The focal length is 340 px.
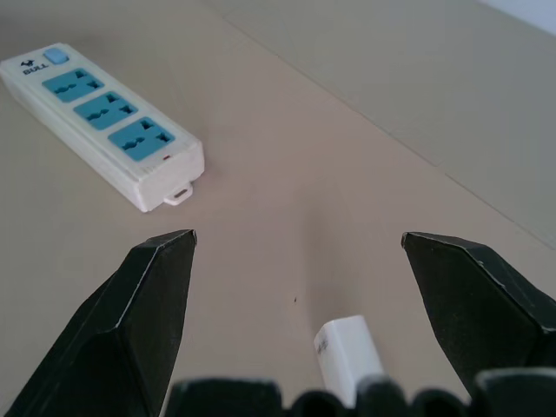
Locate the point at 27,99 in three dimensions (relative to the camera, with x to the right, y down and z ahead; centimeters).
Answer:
(-18.5, -8.2, 25.6)

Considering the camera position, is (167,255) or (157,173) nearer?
(167,255)

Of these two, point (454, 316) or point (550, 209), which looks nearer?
point (454, 316)

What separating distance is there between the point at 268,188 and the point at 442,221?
14.2 cm

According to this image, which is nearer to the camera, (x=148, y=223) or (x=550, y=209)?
(x=148, y=223)

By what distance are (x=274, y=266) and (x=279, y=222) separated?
0.035 meters

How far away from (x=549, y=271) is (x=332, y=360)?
0.206m

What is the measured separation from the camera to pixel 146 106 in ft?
0.820

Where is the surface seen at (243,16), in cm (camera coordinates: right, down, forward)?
(-3.7, -24.5, 43.4)

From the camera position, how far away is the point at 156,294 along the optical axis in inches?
2.78

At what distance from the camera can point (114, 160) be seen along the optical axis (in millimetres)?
217

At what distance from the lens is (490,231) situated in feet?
0.903

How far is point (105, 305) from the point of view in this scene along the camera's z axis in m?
0.061

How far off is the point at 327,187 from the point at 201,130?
0.384ft

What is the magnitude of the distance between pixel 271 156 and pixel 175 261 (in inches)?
8.40

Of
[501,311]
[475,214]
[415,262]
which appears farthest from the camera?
[475,214]

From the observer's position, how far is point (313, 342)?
0.200 metres

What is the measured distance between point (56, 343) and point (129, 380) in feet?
0.046

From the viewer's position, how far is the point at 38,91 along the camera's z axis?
245 mm

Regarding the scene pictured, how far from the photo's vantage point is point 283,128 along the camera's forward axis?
315mm

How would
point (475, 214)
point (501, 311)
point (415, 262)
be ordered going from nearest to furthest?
point (501, 311), point (415, 262), point (475, 214)

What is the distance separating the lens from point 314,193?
271mm

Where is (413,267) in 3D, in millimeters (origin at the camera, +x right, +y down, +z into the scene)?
(40, 17, 97)
